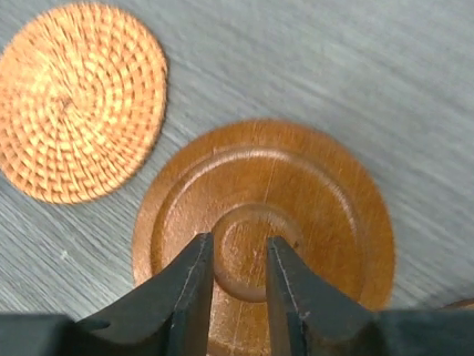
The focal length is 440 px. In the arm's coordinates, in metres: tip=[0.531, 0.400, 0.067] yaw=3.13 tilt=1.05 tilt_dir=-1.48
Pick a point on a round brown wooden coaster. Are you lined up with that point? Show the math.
Round brown wooden coaster: pixel (254, 181)
Going straight down, the gripper lands at: (254, 247)
Offset right in the picture ≈ 0.002 m
Offset up in the picture ≈ 0.027 m
Picture right, in the arm's axes = (cos(yaw), sin(yaw)) = (cos(3.13), sin(3.13)) = (-1.000, 0.012)
Picture up, in the arm's axes = (-sin(yaw), cos(yaw)) = (-0.012, -1.000)
Move = offset right · picture right + offset up · picture up = 0.002 · (-1.000, 0.012) + 0.027 · (-0.012, -1.000) = (-0.002, -0.027) m
New position = tip + move = (0.531, 0.400) + (-0.002, -0.027) = (0.529, 0.373) m
Length of the move = √((-0.002)² + (-0.027)²) = 0.027 m
Lined up (within 0.02 m)? 0.027 ≥ 0.02, so no
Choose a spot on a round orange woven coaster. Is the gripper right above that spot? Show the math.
Round orange woven coaster: pixel (76, 97)
Going straight down, the gripper lands at: (254, 247)
Offset right in the picture ≈ -0.084 m
Offset up in the picture ≈ 0.072 m
Picture right, in the arm's axes = (cos(yaw), sin(yaw)) = (cos(3.13), sin(3.13)) = (-1.000, 0.012)
Picture up, in the arm's axes = (-sin(yaw), cos(yaw)) = (-0.012, -1.000)
Move = offset right · picture right + offset up · picture up = -0.084 · (-1.000, 0.012) + 0.072 · (-0.012, -1.000) = (0.083, -0.073) m
New position = tip + move = (0.531, 0.400) + (0.083, -0.073) = (0.614, 0.327) m
Length of the move = √(0.083² + (-0.073)²) = 0.111 m
Lined up (within 0.02 m)? 0.111 ≥ 0.02, so no
